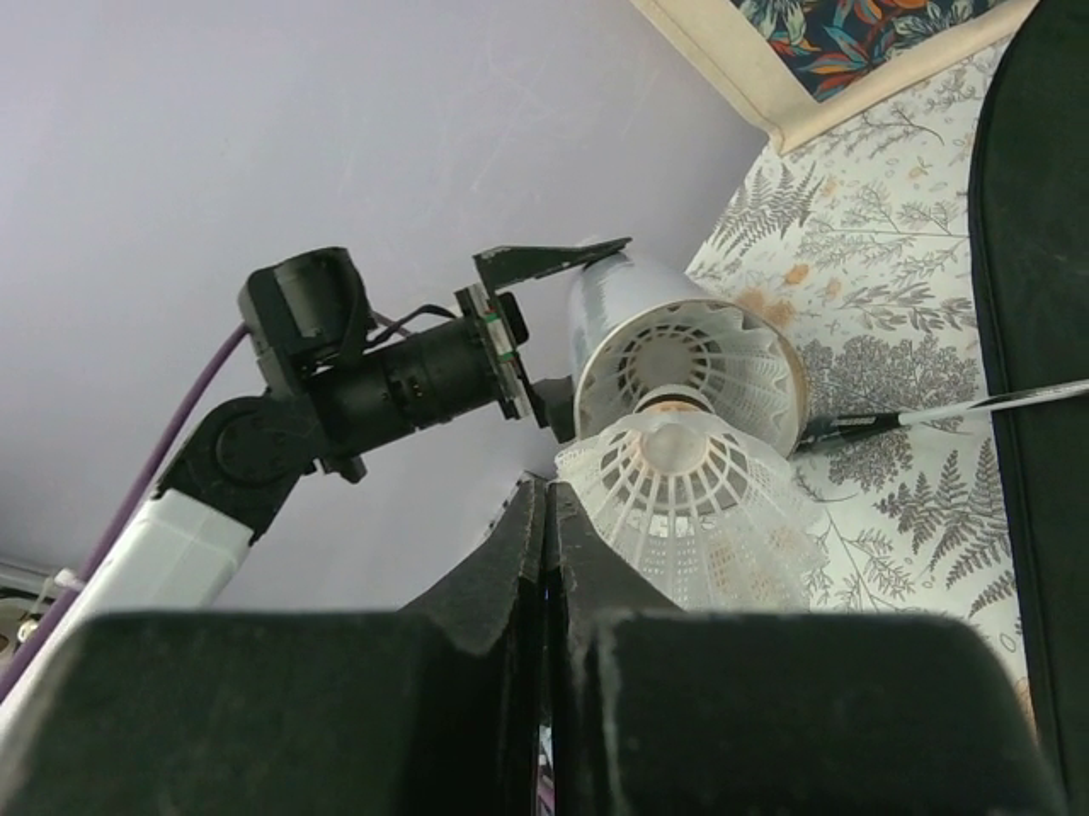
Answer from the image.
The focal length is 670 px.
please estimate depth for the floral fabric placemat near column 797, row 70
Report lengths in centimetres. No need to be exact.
55 cm
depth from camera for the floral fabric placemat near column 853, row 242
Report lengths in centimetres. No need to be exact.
50 cm
